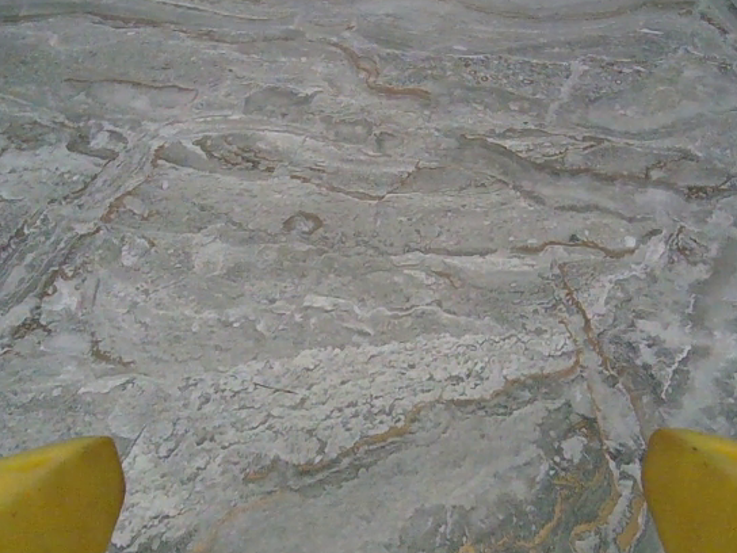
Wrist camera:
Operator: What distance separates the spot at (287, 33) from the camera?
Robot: 27.9 cm
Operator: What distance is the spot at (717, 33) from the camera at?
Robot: 28.1 cm
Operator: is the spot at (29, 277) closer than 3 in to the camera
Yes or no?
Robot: No
